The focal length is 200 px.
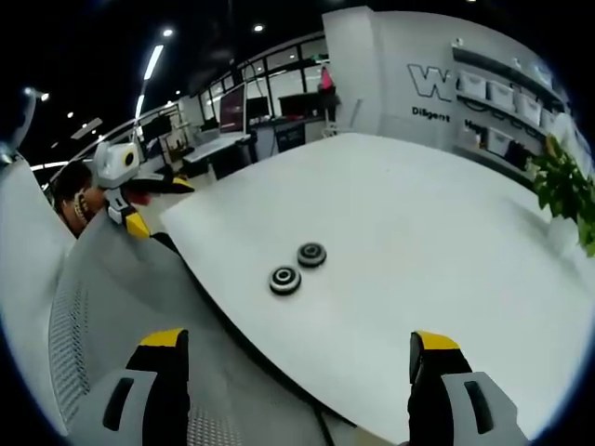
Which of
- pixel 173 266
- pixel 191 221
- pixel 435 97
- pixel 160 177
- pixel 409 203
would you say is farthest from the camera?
pixel 435 97

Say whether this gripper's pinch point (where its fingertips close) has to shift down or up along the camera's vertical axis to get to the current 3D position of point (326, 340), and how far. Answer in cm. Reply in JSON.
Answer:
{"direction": "down", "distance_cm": 5.5}

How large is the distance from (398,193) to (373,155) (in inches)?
13.26

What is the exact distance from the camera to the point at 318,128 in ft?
7.495

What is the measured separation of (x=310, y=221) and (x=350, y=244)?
0.098 m

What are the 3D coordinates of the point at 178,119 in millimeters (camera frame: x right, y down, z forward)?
(-3270, -3148, 3834)

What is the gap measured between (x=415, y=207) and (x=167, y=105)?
5998 mm

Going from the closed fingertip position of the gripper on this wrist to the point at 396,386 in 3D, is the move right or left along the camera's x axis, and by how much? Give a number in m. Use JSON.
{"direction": "right", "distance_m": 0.095}

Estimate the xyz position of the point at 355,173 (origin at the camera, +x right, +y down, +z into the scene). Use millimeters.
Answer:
(167, -190, 554)

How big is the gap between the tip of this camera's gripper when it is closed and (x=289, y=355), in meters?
0.095

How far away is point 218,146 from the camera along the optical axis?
2.276 ft

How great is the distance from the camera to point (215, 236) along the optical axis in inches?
14.95

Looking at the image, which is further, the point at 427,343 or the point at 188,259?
the point at 188,259

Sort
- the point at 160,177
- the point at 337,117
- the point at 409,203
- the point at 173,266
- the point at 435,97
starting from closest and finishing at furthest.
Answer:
the point at 160,177
the point at 173,266
the point at 409,203
the point at 435,97
the point at 337,117

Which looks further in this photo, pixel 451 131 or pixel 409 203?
pixel 451 131

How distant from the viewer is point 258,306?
0.801 feet

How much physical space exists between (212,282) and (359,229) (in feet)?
0.874

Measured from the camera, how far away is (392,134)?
43.27 inches

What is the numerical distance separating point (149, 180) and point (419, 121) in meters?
1.358

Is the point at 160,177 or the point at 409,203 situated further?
the point at 409,203

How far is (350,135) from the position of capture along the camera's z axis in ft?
3.520

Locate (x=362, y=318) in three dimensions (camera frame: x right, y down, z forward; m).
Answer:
(0.075, 0.098, 0.215)

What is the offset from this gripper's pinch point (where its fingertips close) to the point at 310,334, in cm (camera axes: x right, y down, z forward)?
(0.9, 5.1, 8.2)

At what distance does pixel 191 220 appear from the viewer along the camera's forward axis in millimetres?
448

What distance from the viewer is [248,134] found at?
28.00 inches

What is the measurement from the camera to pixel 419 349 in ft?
0.248

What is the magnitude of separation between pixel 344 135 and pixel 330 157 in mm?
520
